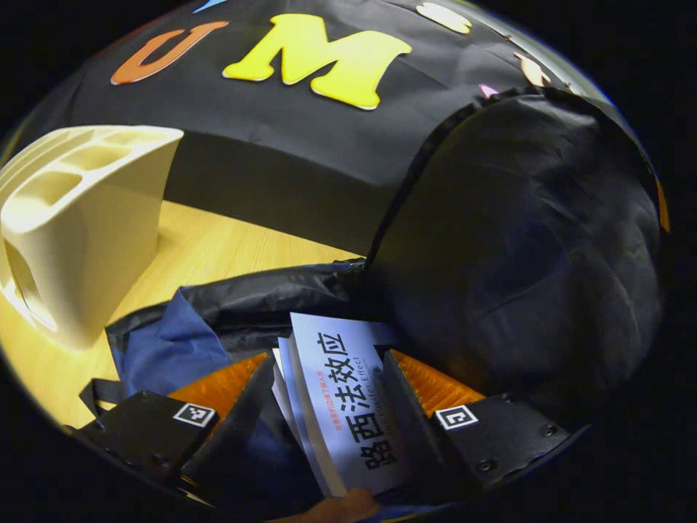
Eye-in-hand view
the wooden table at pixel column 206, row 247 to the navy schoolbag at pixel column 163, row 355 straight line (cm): 23
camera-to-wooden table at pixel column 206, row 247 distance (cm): 30
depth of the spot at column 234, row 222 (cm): 41
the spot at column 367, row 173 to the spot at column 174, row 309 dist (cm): 42
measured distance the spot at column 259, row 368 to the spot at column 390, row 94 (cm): 54
